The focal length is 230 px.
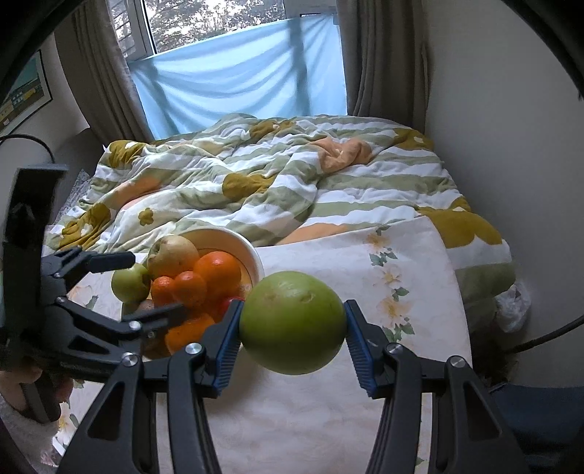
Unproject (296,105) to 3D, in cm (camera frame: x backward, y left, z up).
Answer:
(-117.7, -2.1, 88.5)

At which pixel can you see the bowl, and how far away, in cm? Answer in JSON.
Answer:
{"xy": [252, 255], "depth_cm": 25.3}

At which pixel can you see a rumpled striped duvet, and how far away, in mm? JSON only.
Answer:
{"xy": [274, 182], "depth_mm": 599}

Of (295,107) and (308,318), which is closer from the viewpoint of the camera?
(308,318)

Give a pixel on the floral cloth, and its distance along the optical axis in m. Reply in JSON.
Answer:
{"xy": [365, 277], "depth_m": 0.255}

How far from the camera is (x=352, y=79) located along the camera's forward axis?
923 mm

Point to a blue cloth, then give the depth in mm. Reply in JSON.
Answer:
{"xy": [237, 77], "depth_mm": 1020}

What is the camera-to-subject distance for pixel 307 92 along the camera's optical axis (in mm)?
1115

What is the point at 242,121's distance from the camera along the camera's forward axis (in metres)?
0.992

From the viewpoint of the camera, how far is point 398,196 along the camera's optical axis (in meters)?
0.586

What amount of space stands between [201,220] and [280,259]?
438mm

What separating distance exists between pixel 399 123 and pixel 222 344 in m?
1.388

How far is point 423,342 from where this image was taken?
195 millimetres

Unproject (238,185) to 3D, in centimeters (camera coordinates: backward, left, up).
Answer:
(-64.2, 16.1, 19.0)

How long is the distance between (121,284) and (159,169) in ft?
2.383

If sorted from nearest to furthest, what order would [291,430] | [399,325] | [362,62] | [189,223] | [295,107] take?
1. [291,430]
2. [399,325]
3. [189,223]
4. [362,62]
5. [295,107]

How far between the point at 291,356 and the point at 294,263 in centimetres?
20.1

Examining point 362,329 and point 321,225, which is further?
point 321,225

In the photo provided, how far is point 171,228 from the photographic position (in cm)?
63.6

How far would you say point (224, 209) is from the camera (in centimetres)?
65.4

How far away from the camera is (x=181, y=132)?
50.24 inches

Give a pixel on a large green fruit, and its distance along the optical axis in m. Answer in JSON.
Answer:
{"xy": [294, 323], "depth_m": 0.085}
